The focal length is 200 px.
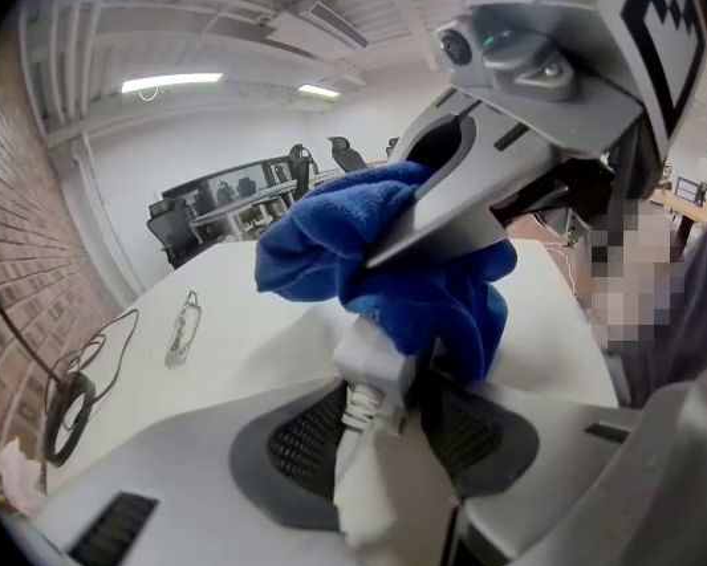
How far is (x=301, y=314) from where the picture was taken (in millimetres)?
202

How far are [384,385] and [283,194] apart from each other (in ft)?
8.586

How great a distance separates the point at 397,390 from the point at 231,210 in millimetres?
2285

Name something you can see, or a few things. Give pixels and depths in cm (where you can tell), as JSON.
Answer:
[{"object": "blue cloth", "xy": [395, 300]}, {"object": "white power strip", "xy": [370, 359], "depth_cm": 7.1}]

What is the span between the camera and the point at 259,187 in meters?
3.867

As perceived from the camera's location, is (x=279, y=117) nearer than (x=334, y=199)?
No

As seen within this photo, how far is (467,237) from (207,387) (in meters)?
0.224

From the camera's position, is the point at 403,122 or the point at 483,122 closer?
the point at 483,122

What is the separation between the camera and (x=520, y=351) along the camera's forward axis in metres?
0.107

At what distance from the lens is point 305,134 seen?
4270mm

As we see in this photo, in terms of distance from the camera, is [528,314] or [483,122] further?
[528,314]

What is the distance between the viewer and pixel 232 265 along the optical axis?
1.229 ft

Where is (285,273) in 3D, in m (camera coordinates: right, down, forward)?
(-0.045, -0.006, 0.132)

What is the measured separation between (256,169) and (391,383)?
4837mm

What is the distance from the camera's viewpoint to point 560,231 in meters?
0.089

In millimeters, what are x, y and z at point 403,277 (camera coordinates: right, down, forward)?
(27, -3, 106)

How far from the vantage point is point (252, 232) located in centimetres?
332.5

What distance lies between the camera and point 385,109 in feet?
11.943
